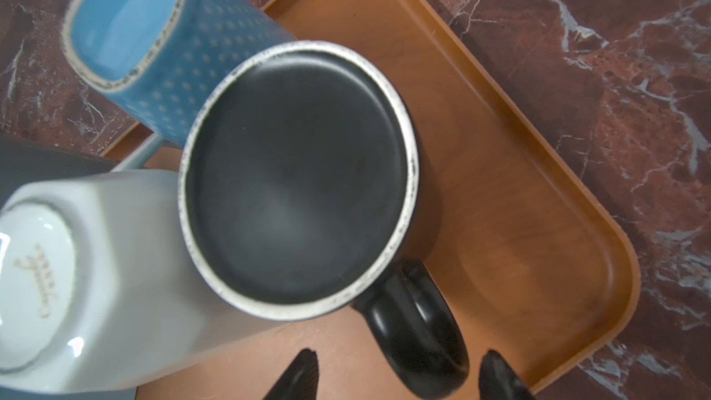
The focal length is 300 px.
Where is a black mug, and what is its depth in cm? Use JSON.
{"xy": [305, 220], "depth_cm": 9.1}
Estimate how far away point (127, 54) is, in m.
0.102
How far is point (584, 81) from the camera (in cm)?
17.2
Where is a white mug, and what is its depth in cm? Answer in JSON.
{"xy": [98, 310], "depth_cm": 8.3}
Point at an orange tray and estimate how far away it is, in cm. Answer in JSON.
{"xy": [532, 265], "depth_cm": 16.2}
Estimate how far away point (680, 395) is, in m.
0.143
